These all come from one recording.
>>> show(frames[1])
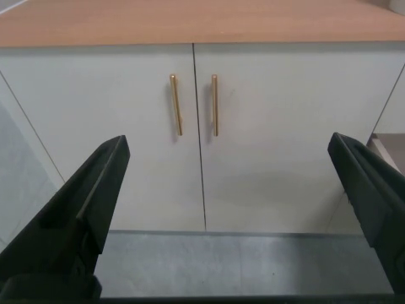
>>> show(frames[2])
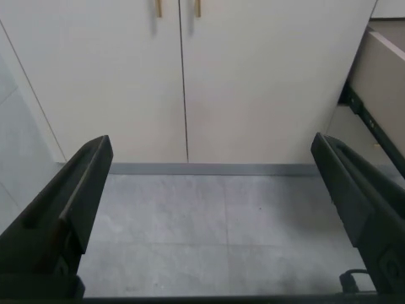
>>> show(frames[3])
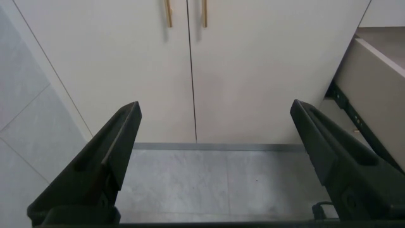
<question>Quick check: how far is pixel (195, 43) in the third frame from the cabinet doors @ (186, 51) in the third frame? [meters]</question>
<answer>0.033 m</answer>
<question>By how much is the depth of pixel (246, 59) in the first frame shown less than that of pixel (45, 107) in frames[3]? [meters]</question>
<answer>0.085 m</answer>
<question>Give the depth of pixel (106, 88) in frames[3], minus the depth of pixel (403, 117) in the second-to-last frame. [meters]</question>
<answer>0.107 m</answer>
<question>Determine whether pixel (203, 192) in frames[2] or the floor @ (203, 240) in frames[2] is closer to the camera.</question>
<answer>the floor @ (203, 240) in frames[2]</answer>
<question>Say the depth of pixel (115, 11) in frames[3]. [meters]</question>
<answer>0.482 m</answer>
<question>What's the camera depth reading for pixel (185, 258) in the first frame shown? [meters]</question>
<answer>1.010 m</answer>
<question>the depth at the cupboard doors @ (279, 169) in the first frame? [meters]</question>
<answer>0.735 m</answer>
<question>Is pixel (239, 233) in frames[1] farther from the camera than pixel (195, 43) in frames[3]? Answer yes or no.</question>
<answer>yes</answer>
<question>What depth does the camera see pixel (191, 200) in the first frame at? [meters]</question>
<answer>0.851 m</answer>
